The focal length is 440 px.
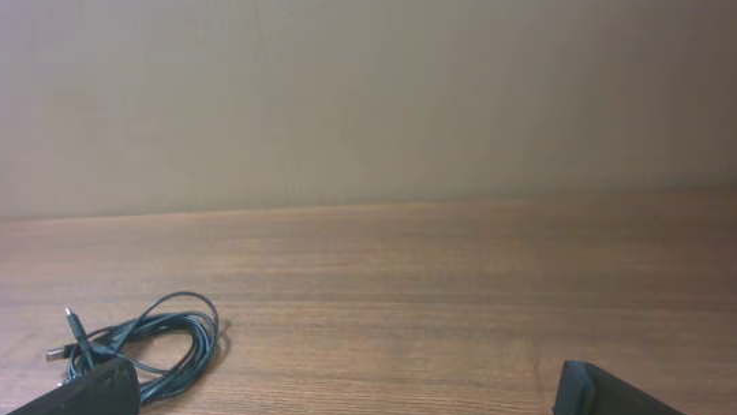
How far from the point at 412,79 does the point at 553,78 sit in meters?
0.17

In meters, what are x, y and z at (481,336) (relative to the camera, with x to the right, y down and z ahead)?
(0.094, 0.108, 0.368)

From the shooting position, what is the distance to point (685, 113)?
54.8 cm

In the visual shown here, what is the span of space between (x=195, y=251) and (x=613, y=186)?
55.4cm

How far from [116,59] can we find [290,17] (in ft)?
0.83

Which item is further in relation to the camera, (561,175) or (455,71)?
(561,175)

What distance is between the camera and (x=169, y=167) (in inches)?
25.98

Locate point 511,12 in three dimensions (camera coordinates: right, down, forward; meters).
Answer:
(0.165, -0.225, 0.522)

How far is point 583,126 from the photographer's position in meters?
0.57

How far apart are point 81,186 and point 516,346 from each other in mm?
687

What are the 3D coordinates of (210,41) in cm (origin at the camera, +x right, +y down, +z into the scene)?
(-20.5, -21.5, 57.3)

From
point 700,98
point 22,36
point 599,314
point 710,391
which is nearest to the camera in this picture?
point 710,391

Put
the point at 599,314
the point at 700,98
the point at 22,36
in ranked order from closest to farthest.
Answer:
the point at 599,314
the point at 700,98
the point at 22,36

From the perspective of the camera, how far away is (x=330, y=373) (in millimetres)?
347

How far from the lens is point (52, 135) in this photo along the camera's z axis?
65.9cm

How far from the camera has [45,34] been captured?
592 mm

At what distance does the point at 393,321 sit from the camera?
398 millimetres

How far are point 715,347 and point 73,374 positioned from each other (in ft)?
1.67

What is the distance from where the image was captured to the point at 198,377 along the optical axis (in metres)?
0.35

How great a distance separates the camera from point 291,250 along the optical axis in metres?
0.54

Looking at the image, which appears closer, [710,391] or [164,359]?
[710,391]

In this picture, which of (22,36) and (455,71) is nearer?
(455,71)

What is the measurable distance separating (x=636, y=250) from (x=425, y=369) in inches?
10.78
